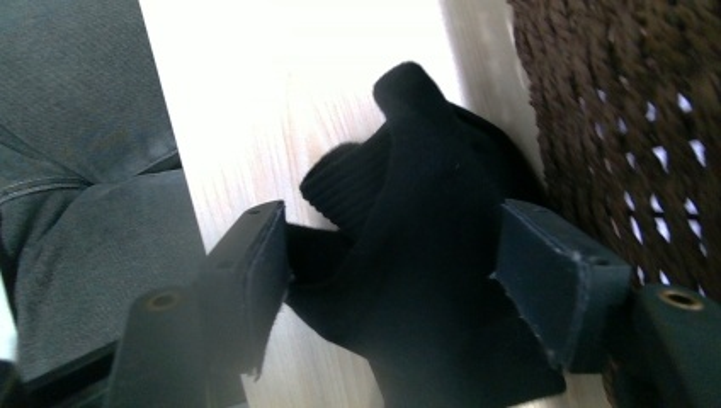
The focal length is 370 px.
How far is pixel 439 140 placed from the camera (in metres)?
0.136

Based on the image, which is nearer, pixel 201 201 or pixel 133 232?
pixel 201 201

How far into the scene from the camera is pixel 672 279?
107 millimetres

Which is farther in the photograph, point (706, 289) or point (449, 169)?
point (449, 169)

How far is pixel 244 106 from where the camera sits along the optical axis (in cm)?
19.1

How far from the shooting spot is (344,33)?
0.184 metres

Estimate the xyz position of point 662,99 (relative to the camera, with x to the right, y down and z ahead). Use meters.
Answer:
(0.079, -0.028, 0.096)

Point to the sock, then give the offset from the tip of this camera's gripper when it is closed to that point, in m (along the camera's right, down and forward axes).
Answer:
[425, 281], offset (0.019, 0.023, 0.041)

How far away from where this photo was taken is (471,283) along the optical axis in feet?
0.497

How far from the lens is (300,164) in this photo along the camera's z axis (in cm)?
19.0

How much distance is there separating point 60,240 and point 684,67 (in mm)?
380

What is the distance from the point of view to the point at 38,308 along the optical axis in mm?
278

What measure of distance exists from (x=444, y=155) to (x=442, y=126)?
1.2 centimetres

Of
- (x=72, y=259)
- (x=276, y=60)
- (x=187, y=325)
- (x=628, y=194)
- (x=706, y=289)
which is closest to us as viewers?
(x=187, y=325)

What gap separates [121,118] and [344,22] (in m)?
0.241

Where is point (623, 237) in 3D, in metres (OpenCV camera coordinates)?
(0.088, 0.011, 0.122)

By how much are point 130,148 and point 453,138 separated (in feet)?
1.036

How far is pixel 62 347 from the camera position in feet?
0.927
